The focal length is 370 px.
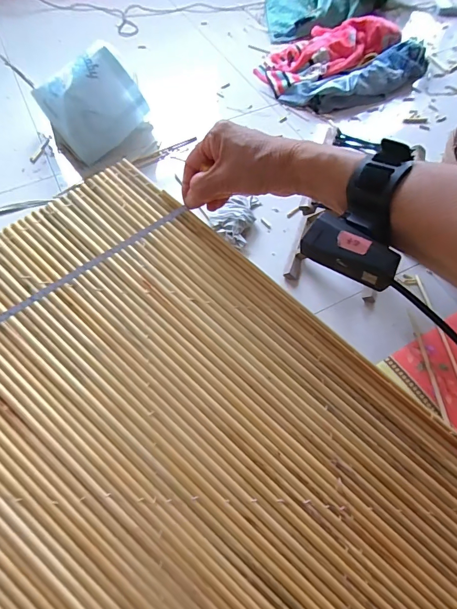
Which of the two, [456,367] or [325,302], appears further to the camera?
[325,302]

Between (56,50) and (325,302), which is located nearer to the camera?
(325,302)

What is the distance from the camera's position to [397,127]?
123.2 cm

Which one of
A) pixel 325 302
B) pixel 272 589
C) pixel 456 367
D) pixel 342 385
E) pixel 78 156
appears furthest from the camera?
pixel 78 156

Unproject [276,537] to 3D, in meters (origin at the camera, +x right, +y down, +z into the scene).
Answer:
(0.036, 0.177, 0.283)

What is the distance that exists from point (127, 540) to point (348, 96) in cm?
140.7

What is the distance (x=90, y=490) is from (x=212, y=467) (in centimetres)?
9.2

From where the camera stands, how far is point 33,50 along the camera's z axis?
1.449 meters

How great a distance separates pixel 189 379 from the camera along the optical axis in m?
0.317

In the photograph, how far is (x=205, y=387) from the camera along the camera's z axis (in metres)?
0.317

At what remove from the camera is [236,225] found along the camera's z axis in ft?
3.216

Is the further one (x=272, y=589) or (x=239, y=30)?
(x=239, y=30)

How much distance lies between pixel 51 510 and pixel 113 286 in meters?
0.180

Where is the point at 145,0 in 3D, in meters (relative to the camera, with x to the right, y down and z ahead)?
(-0.344, -1.266, 1.555)

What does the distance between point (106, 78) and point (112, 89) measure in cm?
2.9

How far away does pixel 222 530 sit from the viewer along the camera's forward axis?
280 mm

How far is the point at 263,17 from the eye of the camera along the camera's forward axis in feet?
5.023

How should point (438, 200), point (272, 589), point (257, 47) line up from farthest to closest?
1. point (257, 47)
2. point (272, 589)
3. point (438, 200)

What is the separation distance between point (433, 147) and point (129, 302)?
1209 millimetres

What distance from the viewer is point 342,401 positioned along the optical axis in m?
0.325

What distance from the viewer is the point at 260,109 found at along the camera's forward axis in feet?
4.162

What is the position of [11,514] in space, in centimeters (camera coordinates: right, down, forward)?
(-15.2, 14.8, 26.2)

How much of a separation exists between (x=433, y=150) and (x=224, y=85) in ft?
2.473
